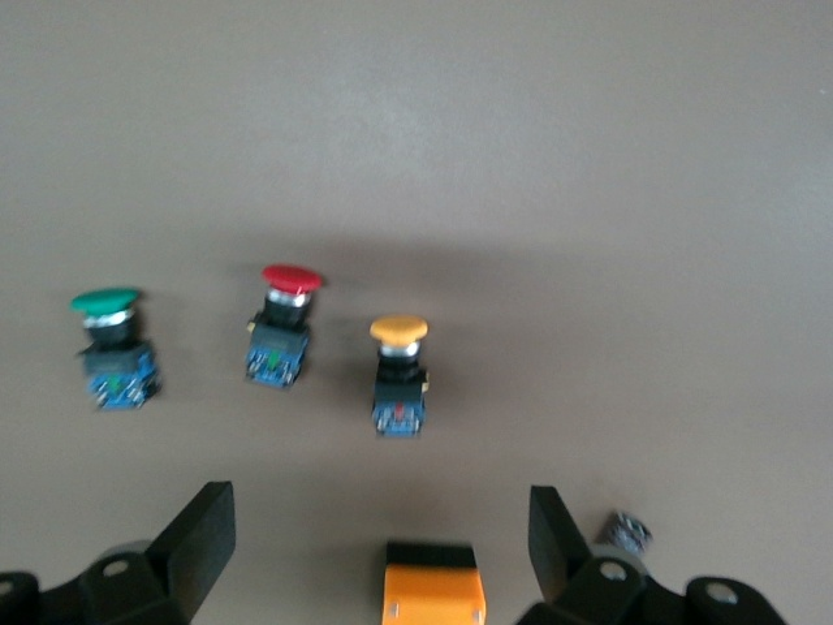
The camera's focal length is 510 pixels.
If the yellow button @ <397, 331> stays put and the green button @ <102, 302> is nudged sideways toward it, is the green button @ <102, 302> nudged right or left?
right
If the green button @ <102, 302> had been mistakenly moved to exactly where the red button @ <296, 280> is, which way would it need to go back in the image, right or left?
left
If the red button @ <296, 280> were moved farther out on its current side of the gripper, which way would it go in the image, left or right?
left
